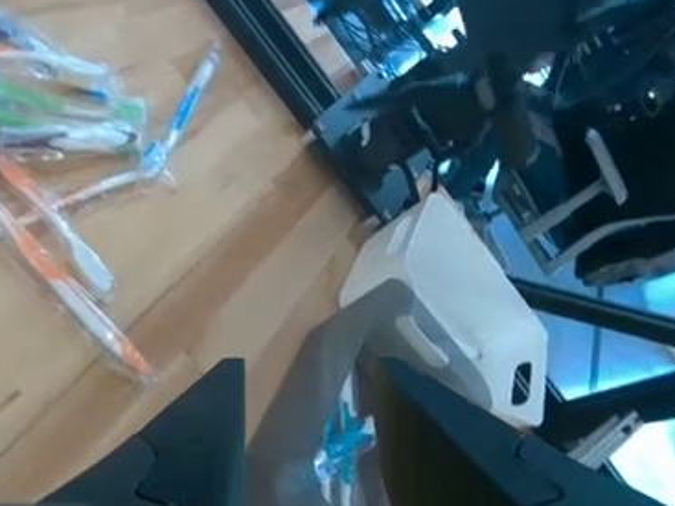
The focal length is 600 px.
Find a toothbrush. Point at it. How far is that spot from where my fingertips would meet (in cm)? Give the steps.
Where the fingertips would meet: at (320, 374), depth ≈ 11.0 cm
Toothbrush: at (96, 273), depth ≈ 36.4 cm
Forward = object depth - fingertip depth = 36.4 - 11.0 = 25.4 cm
Right of the fingertips ≈ -11.3 cm
Down from the fingertips ≈ -1.7 cm
Straight-line distance = √(forward² + right² + down²) = √(25.4² + (-11.3)² + (-1.7)²) = 27.9 cm
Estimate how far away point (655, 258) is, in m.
2.02
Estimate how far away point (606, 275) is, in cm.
214.5
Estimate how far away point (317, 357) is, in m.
0.44
